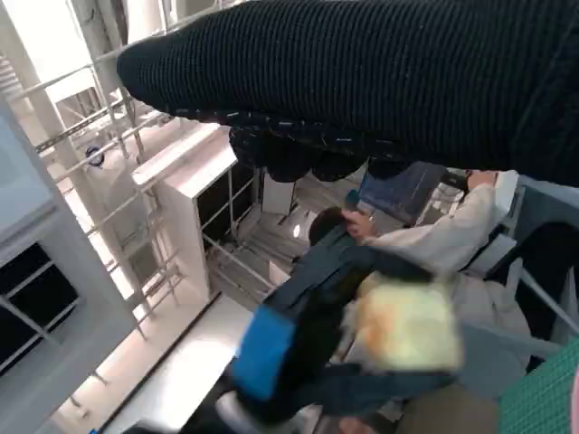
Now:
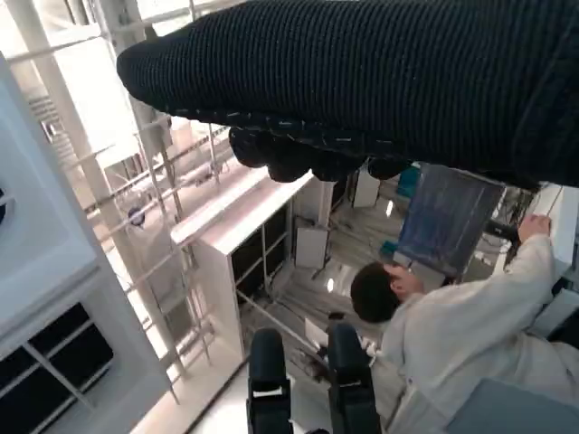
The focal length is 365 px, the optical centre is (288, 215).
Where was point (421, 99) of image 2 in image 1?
on the gripper
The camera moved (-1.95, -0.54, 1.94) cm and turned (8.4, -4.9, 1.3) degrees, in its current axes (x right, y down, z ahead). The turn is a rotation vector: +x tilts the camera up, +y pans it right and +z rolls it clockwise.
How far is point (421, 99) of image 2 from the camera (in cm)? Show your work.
In image 1: it moves with the camera, so can't triangulate
Depth ≈ 6.2 cm
